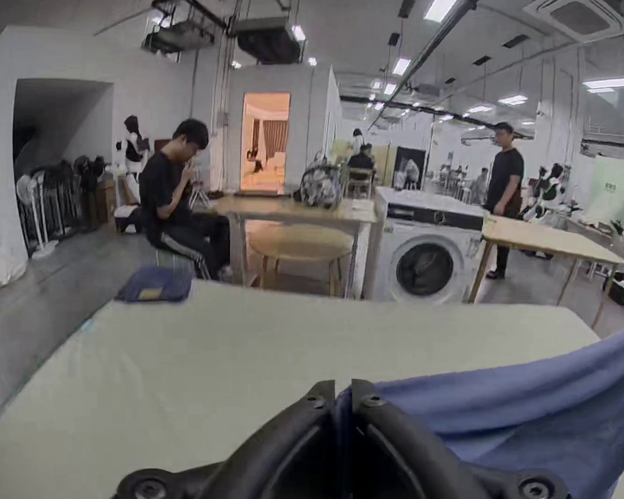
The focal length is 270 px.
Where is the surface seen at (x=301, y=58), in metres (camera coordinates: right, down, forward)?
(-0.340, -4.541, 5.321)

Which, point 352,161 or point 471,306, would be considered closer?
point 471,306

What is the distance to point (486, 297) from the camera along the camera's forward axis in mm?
2250

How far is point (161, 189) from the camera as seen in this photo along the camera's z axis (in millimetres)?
1429

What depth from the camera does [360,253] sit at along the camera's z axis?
1.860 meters

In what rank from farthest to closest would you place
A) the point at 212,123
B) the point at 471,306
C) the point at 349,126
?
the point at 349,126
the point at 212,123
the point at 471,306

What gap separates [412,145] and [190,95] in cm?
608.3

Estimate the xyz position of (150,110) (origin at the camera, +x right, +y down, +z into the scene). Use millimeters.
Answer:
(-3209, -2728, 4210)

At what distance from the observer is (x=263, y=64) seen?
5342 mm

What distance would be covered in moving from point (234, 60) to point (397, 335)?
6962mm

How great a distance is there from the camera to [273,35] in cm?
395.0

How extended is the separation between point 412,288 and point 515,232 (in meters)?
0.869

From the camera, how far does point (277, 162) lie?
6361mm

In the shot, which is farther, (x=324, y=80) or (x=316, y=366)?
(x=324, y=80)

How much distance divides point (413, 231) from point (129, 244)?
3.317 metres

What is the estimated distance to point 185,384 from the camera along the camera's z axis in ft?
1.774

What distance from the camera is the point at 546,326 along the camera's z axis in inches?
30.01

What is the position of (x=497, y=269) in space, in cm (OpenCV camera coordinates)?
(222.4, 22.2, 268.3)

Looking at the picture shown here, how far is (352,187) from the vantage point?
6.100 m

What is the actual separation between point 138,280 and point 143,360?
16.05 inches

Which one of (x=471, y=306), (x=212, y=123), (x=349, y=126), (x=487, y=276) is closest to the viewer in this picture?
(x=471, y=306)

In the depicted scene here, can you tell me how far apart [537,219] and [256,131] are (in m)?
6.283

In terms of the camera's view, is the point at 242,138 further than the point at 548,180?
Yes
